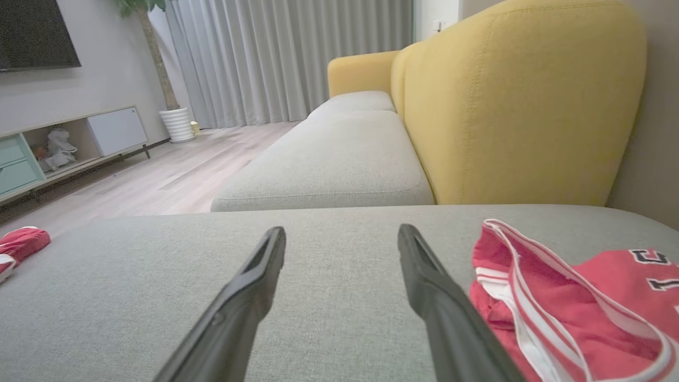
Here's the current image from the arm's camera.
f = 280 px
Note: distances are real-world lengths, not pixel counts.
Operator: How far is the point at <268, 191> located from the point at <441, 177>?
Robot: 410 mm
Operator: the point at <85, 47> vs the point at <211, 61>, which is further away
Robot: the point at <211, 61>
Operator: Kindly provide the distance between the point at <211, 61> and the point at <395, 34>.
Robot: 2367 mm
Operator: At what distance from the camera does the point at <507, 254> appear?
Robot: 262 mm
Operator: Can you tell how far the point at <441, 177> is from the camera?
Robot: 646 mm
Operator: I'd like to know which is nearer the camera: the point at <408, 322> or the point at <395, 34>.
Robot: the point at <408, 322>
Operator: If I'm looking through this camera, how far away is the point at <268, 191>?
Robot: 682 mm
